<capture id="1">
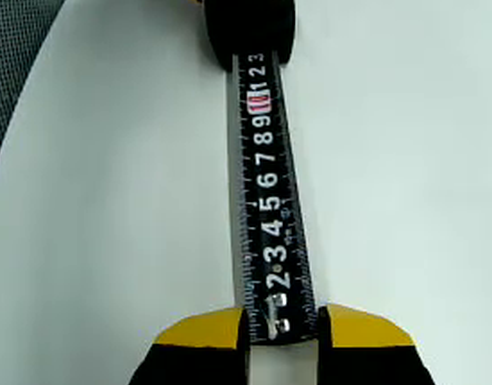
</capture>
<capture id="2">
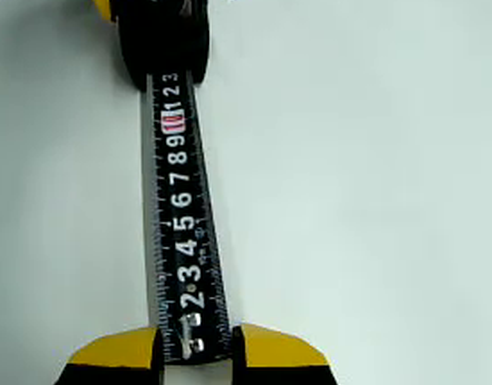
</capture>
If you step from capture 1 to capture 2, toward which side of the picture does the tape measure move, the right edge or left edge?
left edge
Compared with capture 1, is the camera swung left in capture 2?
no
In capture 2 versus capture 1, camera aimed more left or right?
right
